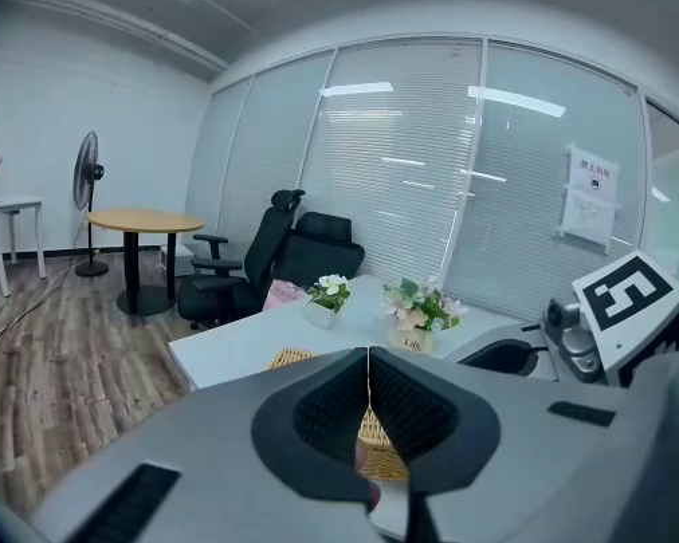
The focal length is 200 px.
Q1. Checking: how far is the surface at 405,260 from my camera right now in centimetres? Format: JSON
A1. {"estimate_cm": 109.1}

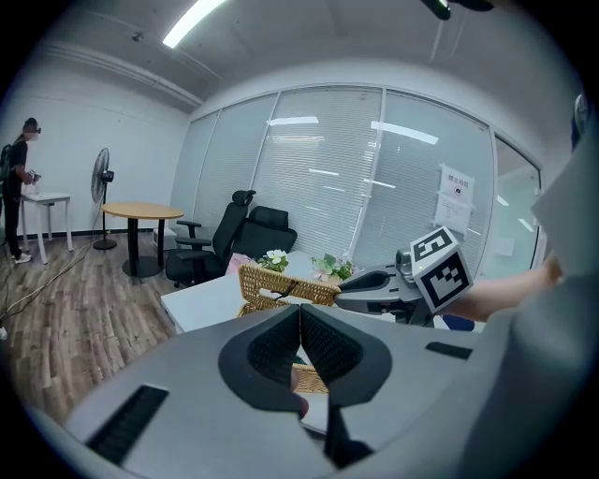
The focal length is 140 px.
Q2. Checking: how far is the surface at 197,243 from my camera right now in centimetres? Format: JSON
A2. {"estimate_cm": 83.1}

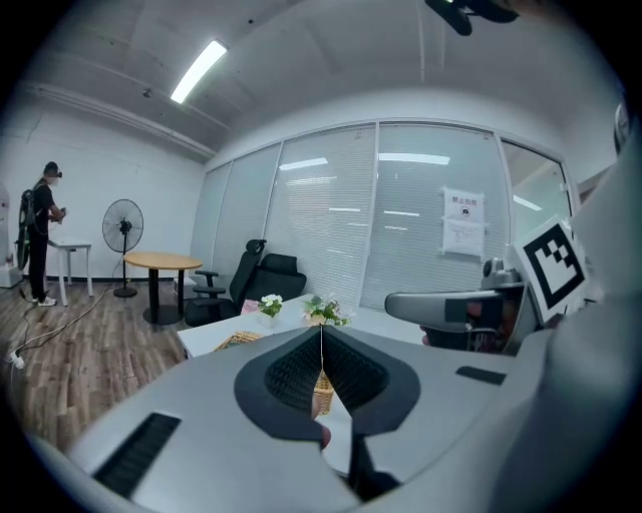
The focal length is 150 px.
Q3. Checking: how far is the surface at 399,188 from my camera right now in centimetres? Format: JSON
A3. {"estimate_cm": 105.0}

